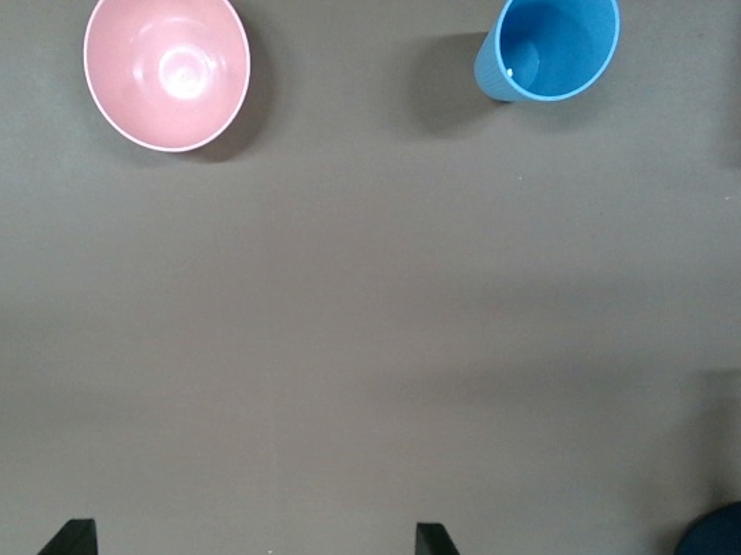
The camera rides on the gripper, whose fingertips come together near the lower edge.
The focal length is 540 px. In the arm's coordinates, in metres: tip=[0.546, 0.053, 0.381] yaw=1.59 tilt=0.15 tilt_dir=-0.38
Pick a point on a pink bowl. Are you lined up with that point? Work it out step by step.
Pink bowl: pixel (168, 62)
Where the gripper would land: (304, 299)
Offset right in the picture ≈ -0.116 m
Offset up in the picture ≈ 0.214 m
Picture right, in the arm's axes = (cos(yaw), sin(yaw)) = (cos(1.59), sin(1.59)) = (-0.019, 1.000)
Picture up, in the arm's axes = (-sin(yaw), cos(yaw)) = (-1.000, -0.019)
Move = offset right × picture right + offset up × picture up = -0.116 × (-0.019, 1.000) + 0.214 × (-1.000, -0.019) = (-0.212, -0.120) m
Goal = tip + move = (0.546, 0.053) + (-0.212, -0.120) = (0.334, -0.067) m
Distance to move = √((-0.212)² + (-0.120)²) = 0.244 m
Lined up (within 0.02 m)? 0.244 ≥ 0.02, so no
